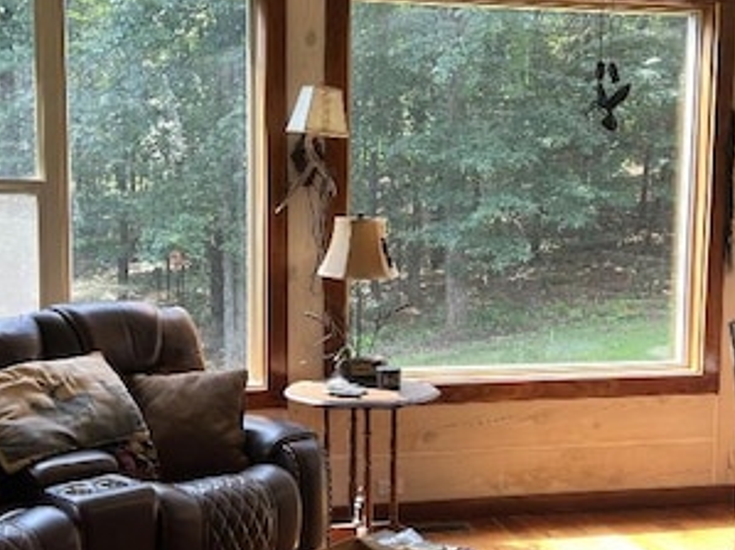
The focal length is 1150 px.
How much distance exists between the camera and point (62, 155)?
4.38 meters

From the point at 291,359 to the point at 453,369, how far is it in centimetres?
73

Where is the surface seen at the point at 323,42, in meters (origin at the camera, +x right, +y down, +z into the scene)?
(-0.18, -0.92, 4.58)

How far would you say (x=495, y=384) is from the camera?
4.85 metres

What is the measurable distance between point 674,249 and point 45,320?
9.08 feet

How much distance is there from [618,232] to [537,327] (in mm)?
565

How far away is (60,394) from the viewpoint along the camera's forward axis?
3672 millimetres

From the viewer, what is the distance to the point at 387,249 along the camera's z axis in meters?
4.58

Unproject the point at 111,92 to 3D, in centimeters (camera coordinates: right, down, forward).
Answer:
(-99, -71, 446)

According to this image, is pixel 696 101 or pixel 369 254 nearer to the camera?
pixel 369 254

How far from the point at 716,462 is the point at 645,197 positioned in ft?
4.05

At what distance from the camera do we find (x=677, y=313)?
5165 mm

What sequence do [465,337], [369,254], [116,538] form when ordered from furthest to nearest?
1. [465,337]
2. [369,254]
3. [116,538]

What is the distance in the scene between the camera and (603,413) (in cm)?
501

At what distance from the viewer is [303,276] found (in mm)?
4646

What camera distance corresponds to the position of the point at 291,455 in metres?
3.85

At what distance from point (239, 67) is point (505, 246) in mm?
1361

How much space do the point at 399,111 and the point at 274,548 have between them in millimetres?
1961

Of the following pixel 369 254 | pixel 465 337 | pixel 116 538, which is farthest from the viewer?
pixel 465 337

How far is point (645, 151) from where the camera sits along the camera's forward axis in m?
5.09

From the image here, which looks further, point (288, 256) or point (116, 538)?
point (288, 256)

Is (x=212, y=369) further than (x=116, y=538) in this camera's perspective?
Yes

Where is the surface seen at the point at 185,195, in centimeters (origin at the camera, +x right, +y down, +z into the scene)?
(-72, -32, 458)
